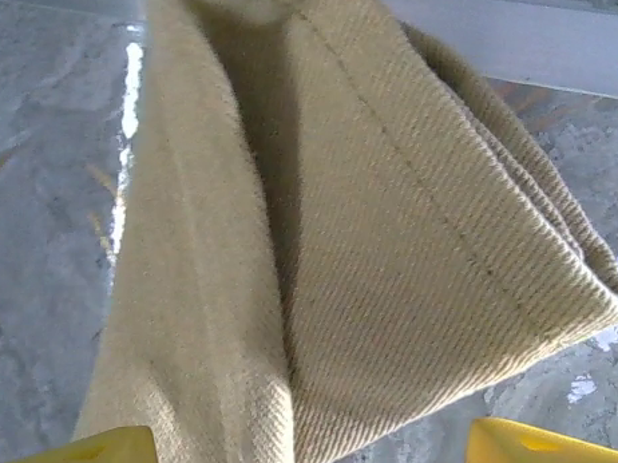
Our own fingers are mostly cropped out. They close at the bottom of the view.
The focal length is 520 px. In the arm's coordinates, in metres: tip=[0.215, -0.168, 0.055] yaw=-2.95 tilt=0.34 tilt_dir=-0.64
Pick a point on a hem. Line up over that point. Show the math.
Hem: at (475, 202)
Where the gripper would land: (329, 403)
Offset right in the image: about 0.028 m
Offset up in the image: about 0.043 m
Image right, in the arm's axes = (cos(yaw), sin(yaw)) = (cos(-2.95), sin(-2.95)) = (-0.982, -0.190)
Image up, in the arm's axes = (-sin(yaw), cos(yaw)) = (0.190, -0.982)
Move = offset right * image right + offset up * image up = 0.028 * (-0.982, -0.190) + 0.043 * (0.190, -0.982) = (-0.019, -0.048) m
New position = tip + move = (0.215, -0.168) + (-0.019, -0.048) = (0.196, -0.216) m
Length of the move = sqrt((-0.019)^2 + (-0.048)^2) = 0.052 m
Already lined up (within 0.02 m)? 0.052 >= 0.02, so no
